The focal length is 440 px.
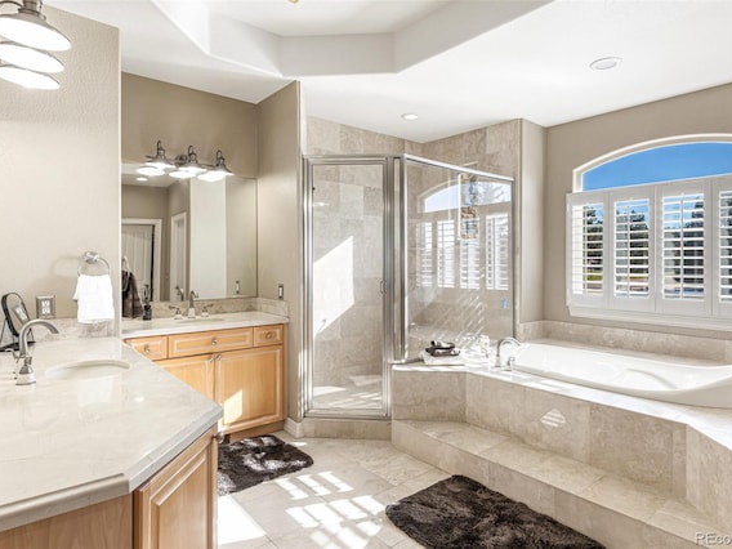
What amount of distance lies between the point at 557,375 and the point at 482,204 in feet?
5.66

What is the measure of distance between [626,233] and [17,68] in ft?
13.6

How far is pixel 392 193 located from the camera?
344 centimetres

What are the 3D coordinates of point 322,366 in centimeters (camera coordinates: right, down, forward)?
(-35, 75, 354)

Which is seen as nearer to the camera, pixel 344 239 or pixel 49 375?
pixel 49 375

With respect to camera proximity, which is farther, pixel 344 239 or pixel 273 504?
pixel 344 239

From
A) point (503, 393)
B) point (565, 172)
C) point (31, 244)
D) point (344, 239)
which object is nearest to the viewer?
point (31, 244)

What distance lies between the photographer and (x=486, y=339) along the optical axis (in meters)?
3.99

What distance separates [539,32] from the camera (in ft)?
8.48

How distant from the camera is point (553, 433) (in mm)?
2680

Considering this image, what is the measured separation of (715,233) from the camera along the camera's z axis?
3.20 metres

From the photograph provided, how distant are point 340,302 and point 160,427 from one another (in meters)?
2.39

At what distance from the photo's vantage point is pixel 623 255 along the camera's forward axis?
3764 millimetres

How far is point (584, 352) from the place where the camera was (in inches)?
145

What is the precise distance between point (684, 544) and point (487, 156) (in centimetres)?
350

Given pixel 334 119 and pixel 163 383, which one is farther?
pixel 334 119

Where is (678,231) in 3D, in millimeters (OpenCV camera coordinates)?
(2442, -337, 3412)

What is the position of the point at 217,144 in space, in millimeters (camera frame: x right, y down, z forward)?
(-1266, -1101, 3713)

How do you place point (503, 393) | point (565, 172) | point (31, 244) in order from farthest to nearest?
1. point (565, 172)
2. point (503, 393)
3. point (31, 244)

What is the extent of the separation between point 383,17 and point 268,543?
3.26m

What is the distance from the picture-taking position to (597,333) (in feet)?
13.0

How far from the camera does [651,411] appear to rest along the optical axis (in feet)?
7.68

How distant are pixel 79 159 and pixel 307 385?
2.17m
